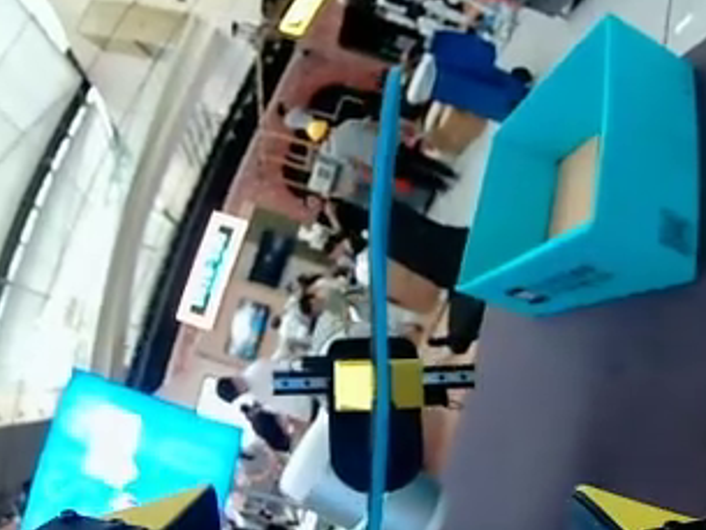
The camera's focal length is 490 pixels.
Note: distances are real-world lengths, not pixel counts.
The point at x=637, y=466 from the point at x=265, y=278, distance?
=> 700.7 centimeters
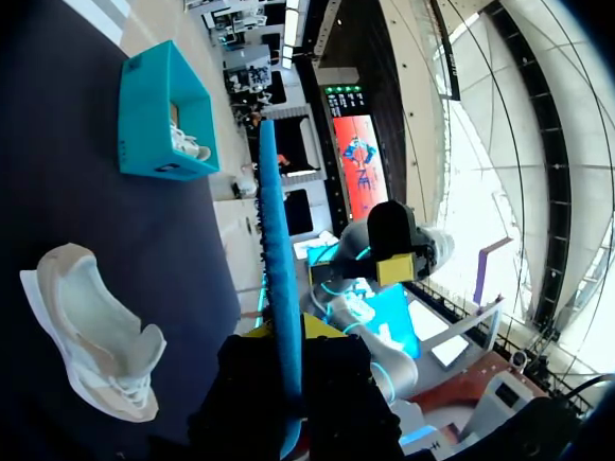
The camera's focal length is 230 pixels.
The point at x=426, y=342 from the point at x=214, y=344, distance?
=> 196.6 centimeters
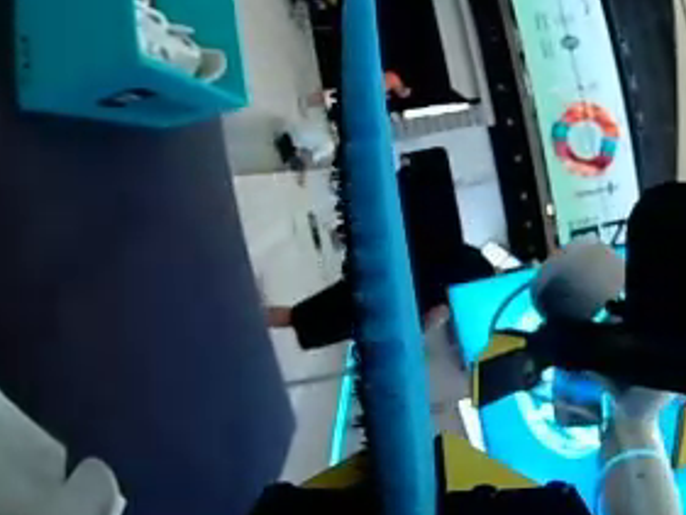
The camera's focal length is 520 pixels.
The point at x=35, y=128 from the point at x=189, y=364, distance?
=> 37.6 centimeters
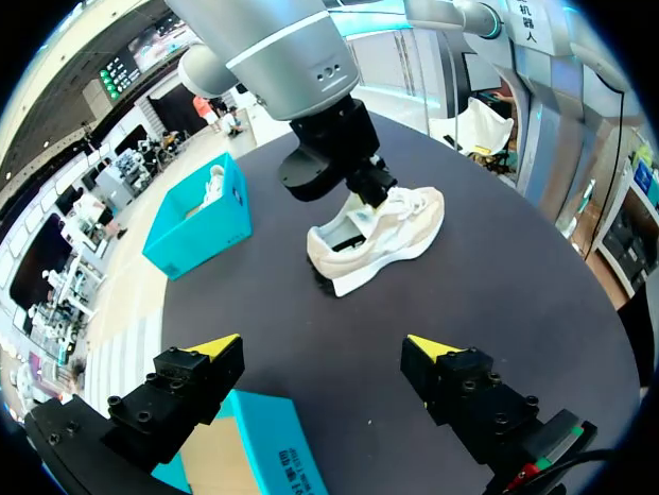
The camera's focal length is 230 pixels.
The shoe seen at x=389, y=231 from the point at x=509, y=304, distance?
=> 24.6 centimeters
